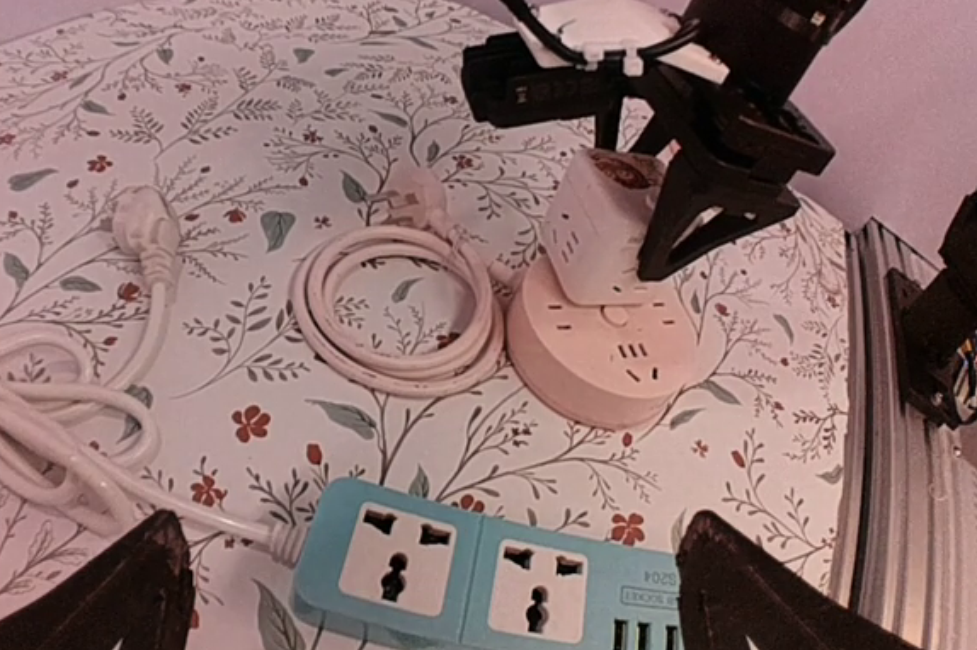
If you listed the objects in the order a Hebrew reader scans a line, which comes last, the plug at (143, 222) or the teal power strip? the plug
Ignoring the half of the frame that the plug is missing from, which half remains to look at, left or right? left
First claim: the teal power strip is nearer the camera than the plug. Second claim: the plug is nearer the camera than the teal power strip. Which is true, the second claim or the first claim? the first claim
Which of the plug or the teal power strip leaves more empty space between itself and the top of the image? the teal power strip
